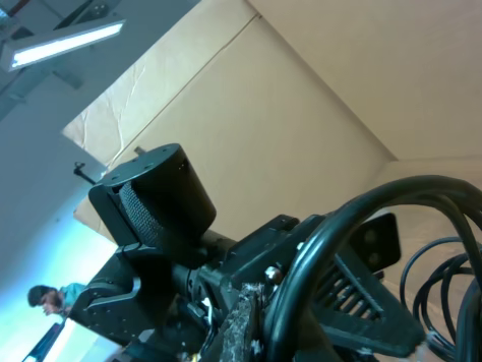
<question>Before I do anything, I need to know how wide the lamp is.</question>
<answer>20 centimeters.</answer>
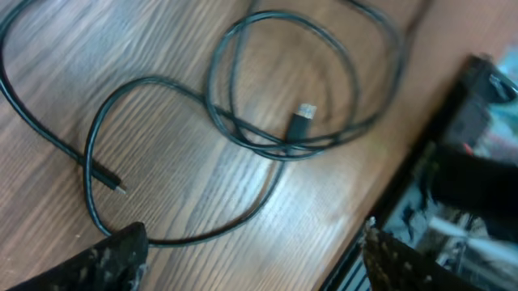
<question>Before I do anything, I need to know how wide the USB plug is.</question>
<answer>2 centimeters.</answer>
